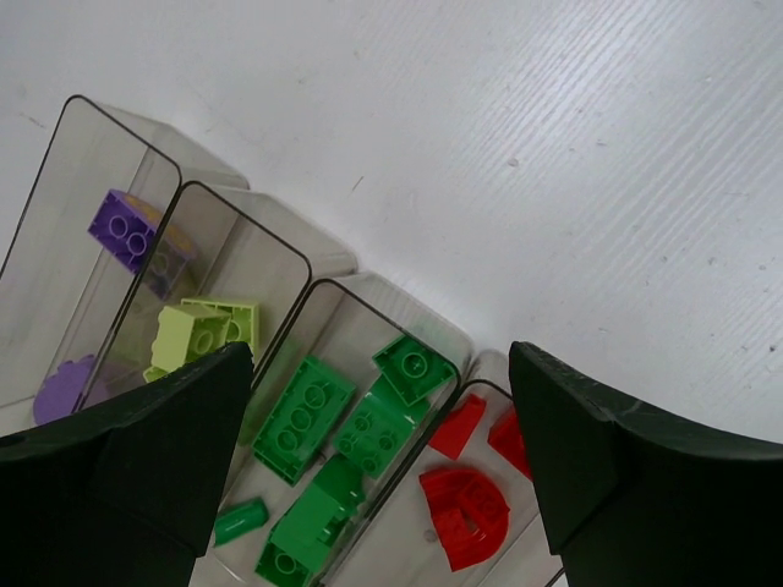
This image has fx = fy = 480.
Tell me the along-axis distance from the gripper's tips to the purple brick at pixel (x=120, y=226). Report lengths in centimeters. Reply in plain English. Roughly 13.0 centimeters ahead of the tips.
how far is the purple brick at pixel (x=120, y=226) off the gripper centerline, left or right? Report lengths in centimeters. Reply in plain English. 15.7 centimeters left or so.
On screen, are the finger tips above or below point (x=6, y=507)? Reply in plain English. The finger tips appear above point (x=6, y=507) in the picture.
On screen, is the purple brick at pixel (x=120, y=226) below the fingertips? No.
